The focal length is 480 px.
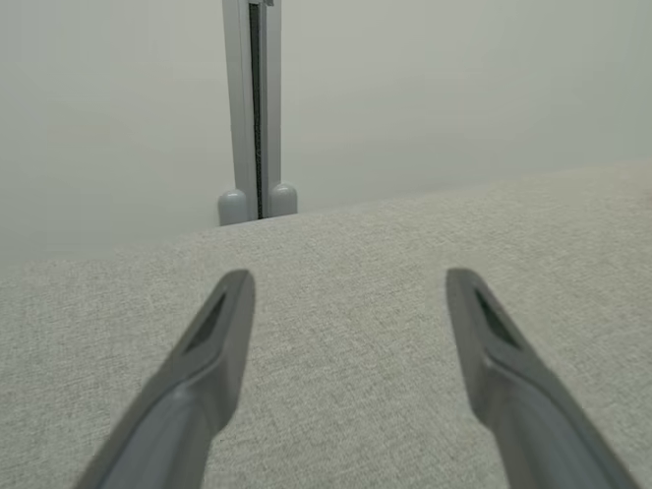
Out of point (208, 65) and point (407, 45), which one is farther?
point (407, 45)

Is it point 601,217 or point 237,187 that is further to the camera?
point 237,187

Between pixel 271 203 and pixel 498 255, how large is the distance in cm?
43.7

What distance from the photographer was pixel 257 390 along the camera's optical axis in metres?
0.199

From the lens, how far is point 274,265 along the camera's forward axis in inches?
11.23

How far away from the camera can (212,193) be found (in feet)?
2.130

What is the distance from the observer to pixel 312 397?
0.195m

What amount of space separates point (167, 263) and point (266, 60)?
0.378 metres

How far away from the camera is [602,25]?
759 millimetres

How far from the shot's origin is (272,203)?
687mm

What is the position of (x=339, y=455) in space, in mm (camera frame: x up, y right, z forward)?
(-73, 5, 173)

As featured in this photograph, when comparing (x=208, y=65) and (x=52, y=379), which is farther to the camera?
(x=208, y=65)

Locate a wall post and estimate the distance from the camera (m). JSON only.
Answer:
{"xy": [254, 71], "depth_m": 0.605}

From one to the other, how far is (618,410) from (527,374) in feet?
0.497

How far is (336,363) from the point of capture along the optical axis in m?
0.211

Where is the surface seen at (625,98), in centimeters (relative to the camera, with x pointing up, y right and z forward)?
(27.5, 57.0, 86.9)

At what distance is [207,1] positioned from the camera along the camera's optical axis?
52.8 cm

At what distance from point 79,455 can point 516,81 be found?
2.529 ft
